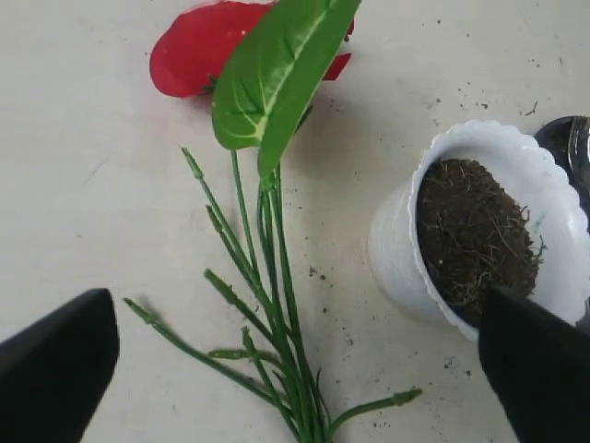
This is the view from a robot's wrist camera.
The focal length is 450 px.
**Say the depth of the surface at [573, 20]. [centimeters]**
45 centimeters

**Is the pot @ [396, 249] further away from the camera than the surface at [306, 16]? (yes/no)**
yes

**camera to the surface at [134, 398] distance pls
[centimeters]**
23 centimeters

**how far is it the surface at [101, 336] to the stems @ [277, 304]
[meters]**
0.16 meters

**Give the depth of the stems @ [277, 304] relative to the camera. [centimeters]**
26 centimeters

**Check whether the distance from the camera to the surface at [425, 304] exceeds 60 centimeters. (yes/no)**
no

